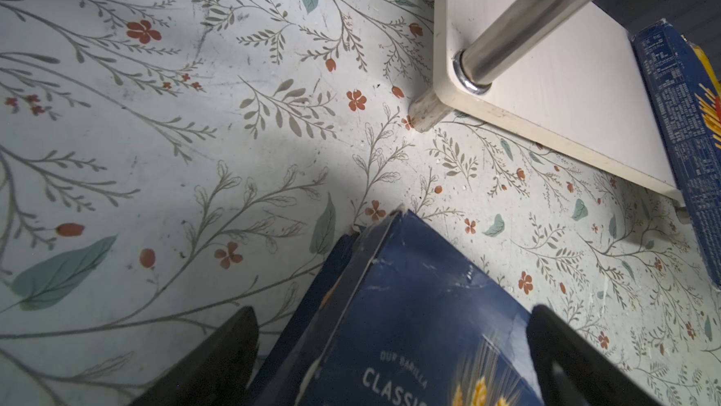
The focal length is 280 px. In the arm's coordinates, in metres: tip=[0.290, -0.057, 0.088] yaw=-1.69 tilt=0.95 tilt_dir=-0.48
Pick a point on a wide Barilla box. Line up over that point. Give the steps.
Wide Barilla box: pixel (688, 89)
Going straight down, the gripper lands at: (386, 322)
Offset right in the picture ~ 0.330 m
Offset up in the picture ~ 0.182 m
Picture right, in the arm's axes = (cos(yaw), sin(yaw)) = (cos(-1.69), sin(-1.69)) = (-0.119, -0.993)
Picture up, in the arm's axes = (-sin(yaw), cos(yaw)) = (0.993, -0.119)
Move = offset right * picture right + offset up * picture up = 0.330 * (-0.119, -0.993) + 0.182 * (0.993, -0.119) = (0.141, -0.349) m
Goal = tip + move = (0.290, -0.057) + (0.141, -0.349) = (0.431, -0.406) m
Length of the move = sqrt(0.141**2 + (-0.349)**2) = 0.376 m
Already lined up (within 0.02 m)? 0.376 >= 0.02, so no
